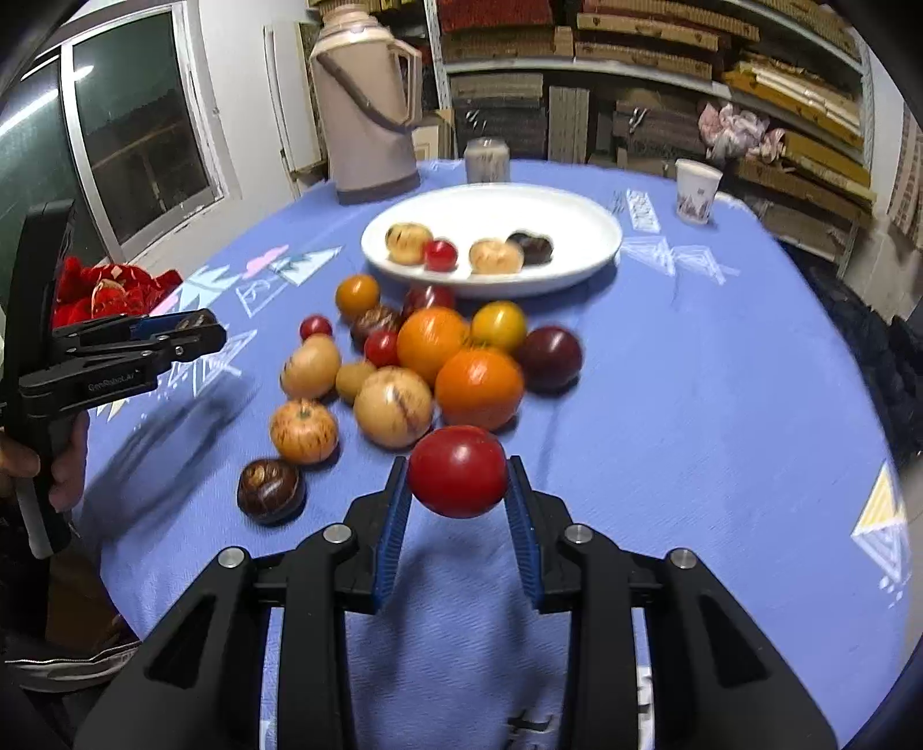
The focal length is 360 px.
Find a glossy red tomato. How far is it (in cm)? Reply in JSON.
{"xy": [459, 471], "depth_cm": 10.1}
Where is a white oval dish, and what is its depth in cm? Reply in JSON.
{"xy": [600, 231], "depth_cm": 32.2}
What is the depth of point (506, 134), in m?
1.215
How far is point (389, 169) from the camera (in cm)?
51.7
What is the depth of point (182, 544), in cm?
15.3
